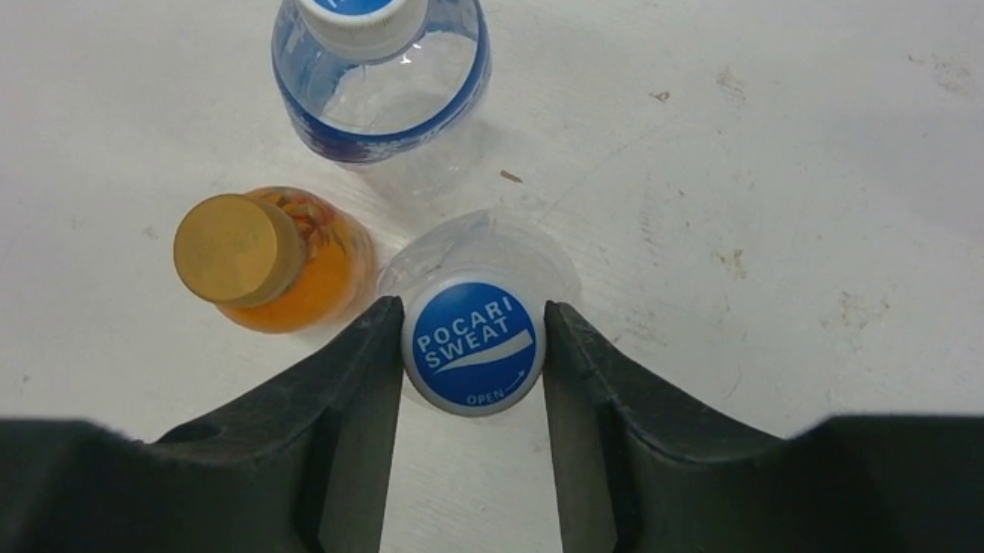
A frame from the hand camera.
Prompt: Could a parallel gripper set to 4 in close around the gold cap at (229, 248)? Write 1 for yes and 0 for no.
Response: 1

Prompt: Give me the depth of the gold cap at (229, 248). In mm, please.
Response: Somewhere near 224 mm.

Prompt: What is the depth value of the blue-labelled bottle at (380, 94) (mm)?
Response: The camera is 174 mm from the blue-labelled bottle at (380, 94).

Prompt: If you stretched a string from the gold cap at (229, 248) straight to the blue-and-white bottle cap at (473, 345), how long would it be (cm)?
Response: ~12.5 cm

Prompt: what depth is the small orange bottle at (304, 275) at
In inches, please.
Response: That's 9.9 in.

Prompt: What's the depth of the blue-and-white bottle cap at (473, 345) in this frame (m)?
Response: I'd say 0.135 m.

